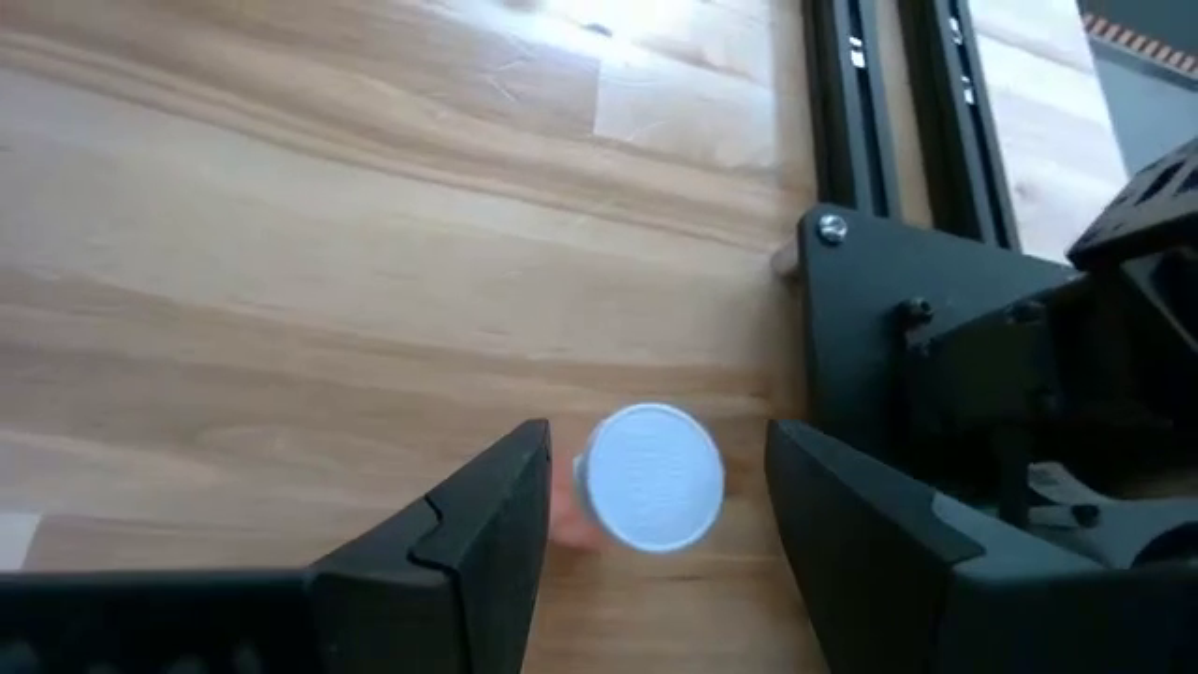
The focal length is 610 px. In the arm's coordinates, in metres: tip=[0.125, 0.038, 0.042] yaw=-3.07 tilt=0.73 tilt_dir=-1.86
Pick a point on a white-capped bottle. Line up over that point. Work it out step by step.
White-capped bottle: at (652, 480)
Where the gripper would land: (663, 443)
Gap right in the image ~ -0.002 m
Gap up in the image ~ -0.006 m
Image right, in the arm's axes = (cos(yaw), sin(yaw)) = (cos(-3.07), sin(-3.07)) = (-0.997, -0.072)
Image up, in the arm's axes = (-sin(yaw), cos(yaw)) = (0.072, -0.997)
Move = gap right * image right + gap up * image up = -0.002 * (-0.997, -0.072) + (-0.006) * (0.072, -0.997) = (0.002, 0.006) m
New position = tip + move = (0.125, 0.038) + (0.002, 0.006) = (0.127, 0.044) m
Length of the move = sqrt(0.002**2 + 0.006**2) = 0.006 m
Already lined up (within 0.02 m)? 0.006 < 0.02, so yes
